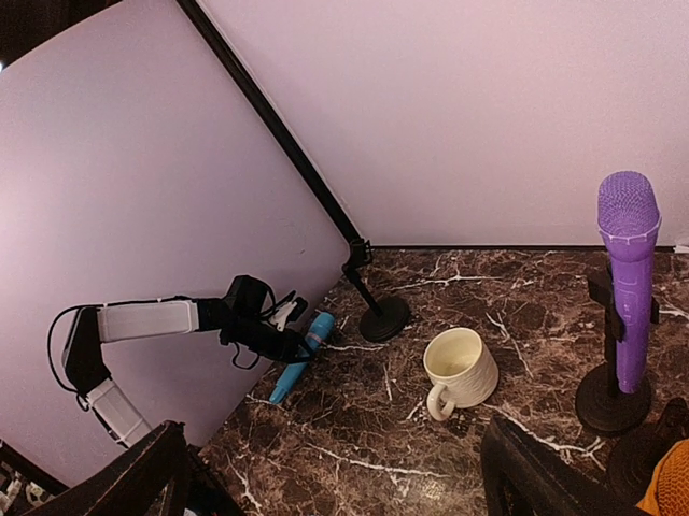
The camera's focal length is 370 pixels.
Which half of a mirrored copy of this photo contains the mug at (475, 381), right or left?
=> left
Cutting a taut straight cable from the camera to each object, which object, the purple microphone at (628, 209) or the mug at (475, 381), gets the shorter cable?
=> the purple microphone
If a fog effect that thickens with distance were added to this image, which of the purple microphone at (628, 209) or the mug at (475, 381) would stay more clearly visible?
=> the purple microphone
